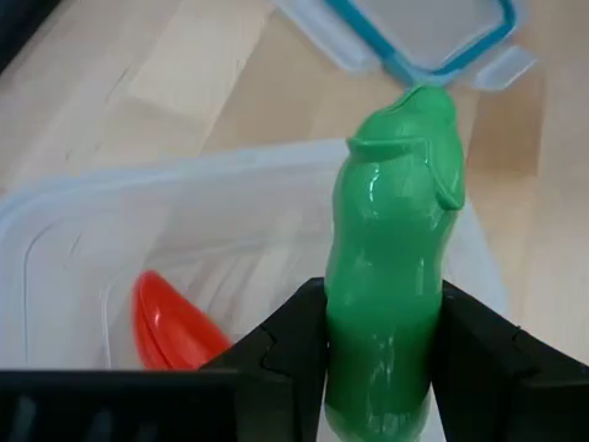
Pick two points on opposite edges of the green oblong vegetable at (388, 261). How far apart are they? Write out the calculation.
True size ~ 2.3 cm
Edges: (330, 256), (440, 267)
Size in pixels = sqrt((440 - 330)**2 + (267 - 256)**2) = 111 px
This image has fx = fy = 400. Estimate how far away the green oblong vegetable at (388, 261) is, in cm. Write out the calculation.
Depth = focal length * true size / size in pixels = 400 * 2.3 / 111 = 8.3 cm
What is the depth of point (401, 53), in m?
0.246
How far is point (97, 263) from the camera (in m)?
0.173
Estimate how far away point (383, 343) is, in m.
0.080
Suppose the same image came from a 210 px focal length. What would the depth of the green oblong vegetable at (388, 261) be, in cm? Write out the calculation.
Depth = focal length * true size / size in pixels = 210 * 2.3 / 111 = 4.4 cm
